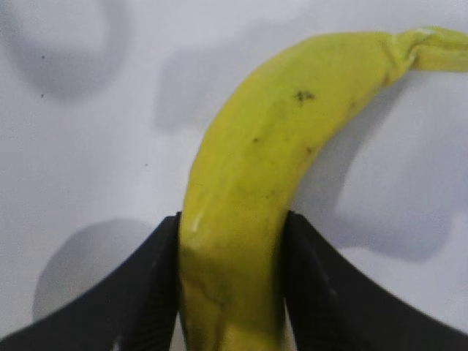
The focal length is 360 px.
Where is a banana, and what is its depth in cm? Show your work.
Location: (264, 139)
Opposite edges: (185, 336), (381, 32)
Apparent size = √((381 - 185)² + (336 - 32)²) = 362 px
Actual size ≈ 10.2 cm
Depth = focal length · actual size / apparent size = 360 · 10.2 / 362 = 10.1 cm
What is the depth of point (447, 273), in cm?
11.9
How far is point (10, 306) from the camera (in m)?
0.16
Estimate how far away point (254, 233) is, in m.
0.10
